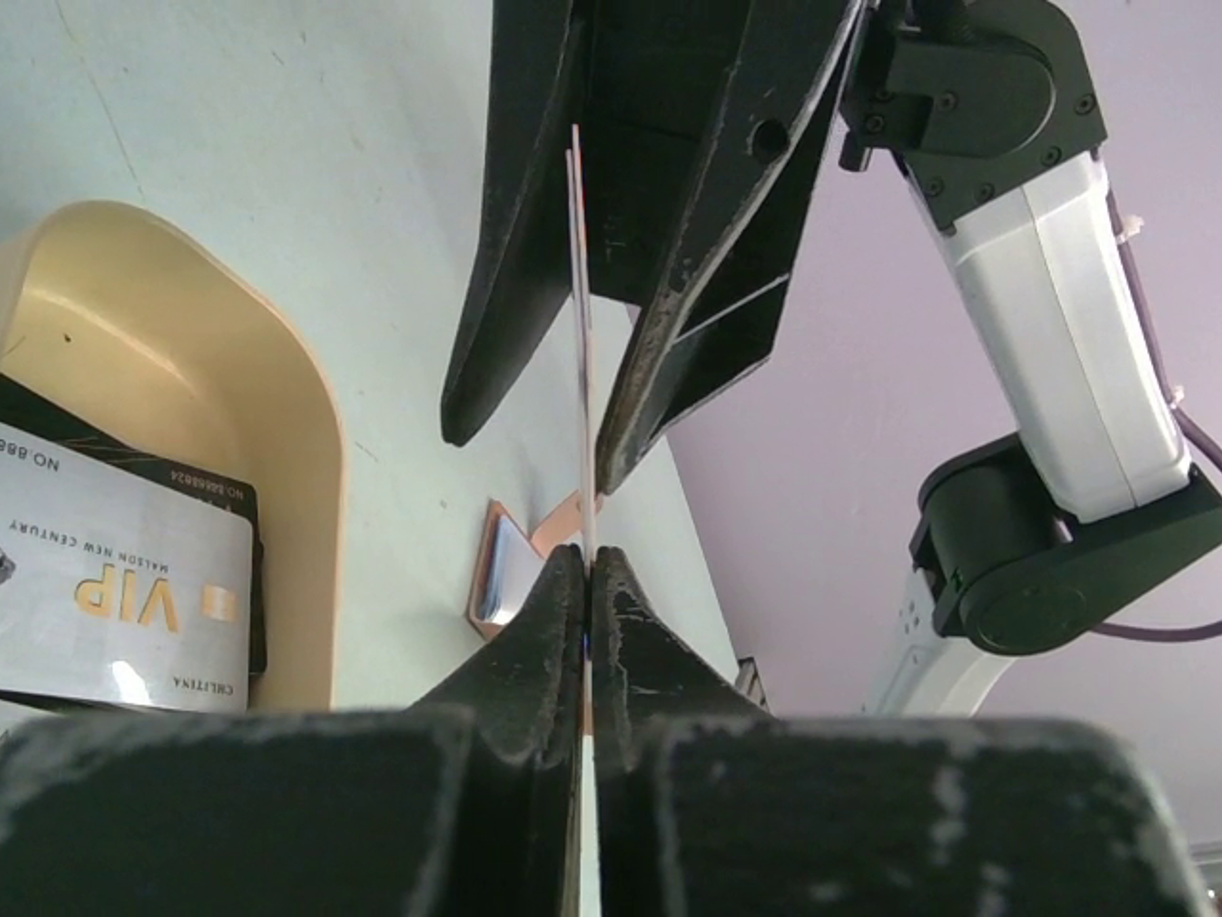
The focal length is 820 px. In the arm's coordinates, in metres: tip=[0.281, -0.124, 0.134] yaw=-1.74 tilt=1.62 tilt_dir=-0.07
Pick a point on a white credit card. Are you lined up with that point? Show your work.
White credit card: at (90, 587)
Where the gripper would land if it went straight down: (149, 695)
Error right in the image: about -0.024 m
Error up in the image: about 0.014 m
Image right, in the arm's axes = (cos(yaw), sin(yaw)) = (cos(-1.74), sin(-1.74)) = (-0.168, -0.986)
Image up, in the arm's axes = (-sin(yaw), cos(yaw)) = (0.986, -0.168)
Move = error right * image right + error up * image up = -0.024 * (-0.168, -0.986) + 0.014 * (0.986, -0.168) = (0.018, 0.021) m
Target = tip + move = (0.281, -0.124) + (0.018, 0.021) = (0.299, -0.103) m
Length of the move = sqrt(0.018^2 + 0.021^2) = 0.028 m
Lined up (within 0.02 m)? 0.028 >= 0.02, so no
